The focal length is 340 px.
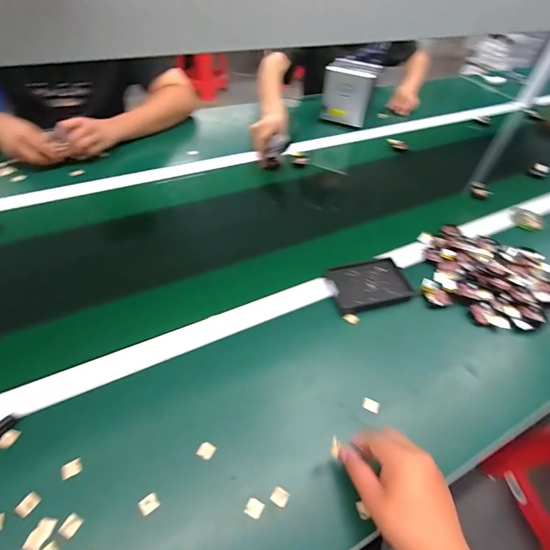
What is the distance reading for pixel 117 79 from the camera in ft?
3.09

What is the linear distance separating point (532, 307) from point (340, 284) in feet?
1.10

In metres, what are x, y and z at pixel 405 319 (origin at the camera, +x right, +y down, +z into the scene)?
(0.223, 0.076, 0.575)

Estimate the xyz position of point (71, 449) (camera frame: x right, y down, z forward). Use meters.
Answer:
(-0.243, 0.208, 0.399)

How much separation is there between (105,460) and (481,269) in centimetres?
66.8

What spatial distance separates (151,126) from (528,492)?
4.770 ft

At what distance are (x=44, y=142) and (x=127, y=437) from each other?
0.68 meters

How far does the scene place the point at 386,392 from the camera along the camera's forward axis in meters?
0.48

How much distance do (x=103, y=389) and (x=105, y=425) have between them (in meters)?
0.05

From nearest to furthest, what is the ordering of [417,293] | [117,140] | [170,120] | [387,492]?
[387,492], [417,293], [117,140], [170,120]

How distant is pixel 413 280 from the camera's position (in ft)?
1.96

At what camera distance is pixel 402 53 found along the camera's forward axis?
4.136 ft

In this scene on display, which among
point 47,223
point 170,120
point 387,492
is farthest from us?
point 170,120

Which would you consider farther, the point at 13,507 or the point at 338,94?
the point at 338,94

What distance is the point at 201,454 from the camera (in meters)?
0.41

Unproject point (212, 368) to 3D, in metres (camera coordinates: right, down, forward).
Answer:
(-0.086, 0.129, 0.460)

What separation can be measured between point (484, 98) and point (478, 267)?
57.84 inches

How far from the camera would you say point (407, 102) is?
112.5 centimetres

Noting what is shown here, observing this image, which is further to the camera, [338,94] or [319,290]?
[338,94]

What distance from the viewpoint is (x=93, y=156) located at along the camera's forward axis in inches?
31.88

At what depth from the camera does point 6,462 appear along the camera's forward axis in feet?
1.27

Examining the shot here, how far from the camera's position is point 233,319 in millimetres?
530

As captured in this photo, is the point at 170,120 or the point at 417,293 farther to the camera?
the point at 170,120
